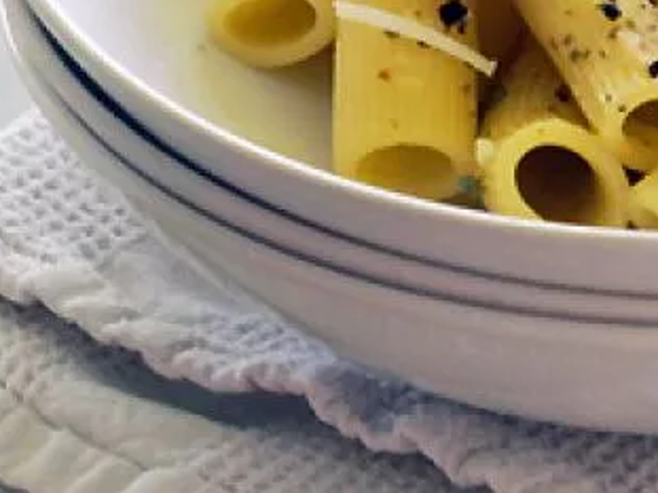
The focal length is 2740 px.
The camera sees the cheese shred on pasta at x=415, y=34 at a depth of 35 centimetres.
